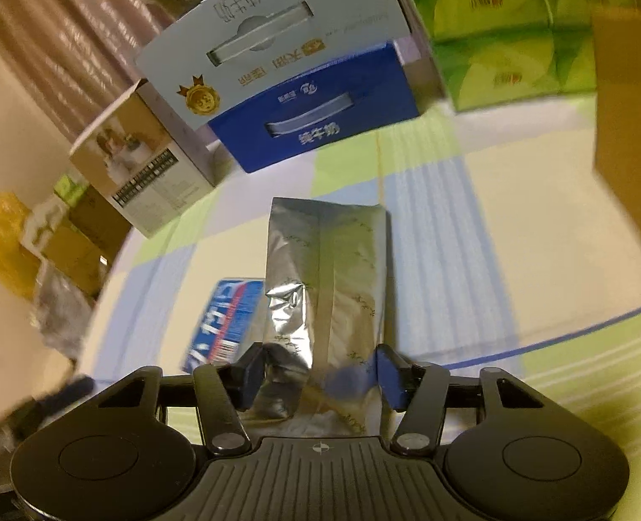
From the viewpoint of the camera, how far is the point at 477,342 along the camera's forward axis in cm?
15.1

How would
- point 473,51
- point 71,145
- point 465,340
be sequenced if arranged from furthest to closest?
point 71,145 > point 473,51 > point 465,340

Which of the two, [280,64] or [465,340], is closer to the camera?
[465,340]

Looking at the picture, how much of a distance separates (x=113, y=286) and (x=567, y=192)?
21.08 inches

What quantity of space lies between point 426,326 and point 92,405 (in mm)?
164

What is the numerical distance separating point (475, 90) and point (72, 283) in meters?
1.195

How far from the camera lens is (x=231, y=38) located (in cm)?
24.2

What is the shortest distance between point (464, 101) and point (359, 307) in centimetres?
25.6

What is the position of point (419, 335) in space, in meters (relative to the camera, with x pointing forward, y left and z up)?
(0.169, -0.057, -0.042)

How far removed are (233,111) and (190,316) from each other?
0.222 m

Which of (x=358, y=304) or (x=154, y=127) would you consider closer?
(x=358, y=304)

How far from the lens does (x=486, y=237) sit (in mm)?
185

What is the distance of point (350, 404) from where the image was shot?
111mm

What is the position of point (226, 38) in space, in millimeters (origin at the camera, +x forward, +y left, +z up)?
(243, 92, 219)

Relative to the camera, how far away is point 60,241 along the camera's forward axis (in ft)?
2.667

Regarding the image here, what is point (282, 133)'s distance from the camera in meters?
0.330

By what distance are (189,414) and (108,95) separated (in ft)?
5.069

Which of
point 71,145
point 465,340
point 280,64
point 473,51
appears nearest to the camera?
point 465,340

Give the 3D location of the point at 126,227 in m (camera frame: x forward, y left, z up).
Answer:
(1.023, 0.731, 0.132)

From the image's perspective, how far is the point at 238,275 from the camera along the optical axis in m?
0.272

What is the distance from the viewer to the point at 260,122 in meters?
0.324

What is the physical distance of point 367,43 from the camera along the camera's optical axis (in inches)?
9.60

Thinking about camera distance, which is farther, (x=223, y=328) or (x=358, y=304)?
(x=223, y=328)
